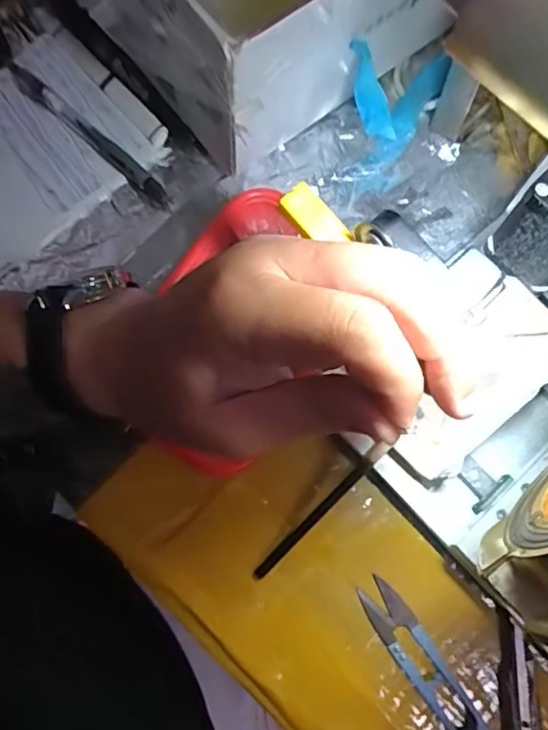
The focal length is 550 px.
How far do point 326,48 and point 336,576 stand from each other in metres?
0.28

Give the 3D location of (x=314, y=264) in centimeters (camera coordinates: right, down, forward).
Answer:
(1.3, -3.1, 17.5)

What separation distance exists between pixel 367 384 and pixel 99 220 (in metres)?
0.28

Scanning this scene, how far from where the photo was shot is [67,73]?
40.6 centimetres

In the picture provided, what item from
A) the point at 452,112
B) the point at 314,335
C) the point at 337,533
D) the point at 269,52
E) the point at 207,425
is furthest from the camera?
the point at 452,112

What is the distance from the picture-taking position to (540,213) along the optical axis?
0.26 m

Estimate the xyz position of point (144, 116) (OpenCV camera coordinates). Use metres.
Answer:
(-0.087, -0.167, 0.389)

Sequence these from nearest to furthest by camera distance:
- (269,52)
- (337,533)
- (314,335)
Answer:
1. (314,335)
2. (269,52)
3. (337,533)

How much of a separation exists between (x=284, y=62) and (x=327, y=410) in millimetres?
196

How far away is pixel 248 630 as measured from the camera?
0.30m

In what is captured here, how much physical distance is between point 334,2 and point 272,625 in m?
0.33

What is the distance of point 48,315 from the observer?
0.814 ft

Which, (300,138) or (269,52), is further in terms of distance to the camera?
(300,138)

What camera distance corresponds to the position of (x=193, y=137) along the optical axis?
0.39 meters

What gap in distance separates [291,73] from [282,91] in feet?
0.04

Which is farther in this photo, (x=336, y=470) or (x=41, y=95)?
(x=41, y=95)

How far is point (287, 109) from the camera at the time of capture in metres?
0.33

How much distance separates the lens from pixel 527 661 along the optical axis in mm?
289

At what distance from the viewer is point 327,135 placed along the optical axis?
39.9 cm

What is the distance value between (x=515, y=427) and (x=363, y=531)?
10.9 cm

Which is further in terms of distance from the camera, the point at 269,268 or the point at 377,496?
the point at 377,496

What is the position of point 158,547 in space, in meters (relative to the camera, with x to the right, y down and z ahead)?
(-0.066, 0.104, 0.309)

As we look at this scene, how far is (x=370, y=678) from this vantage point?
0.966ft
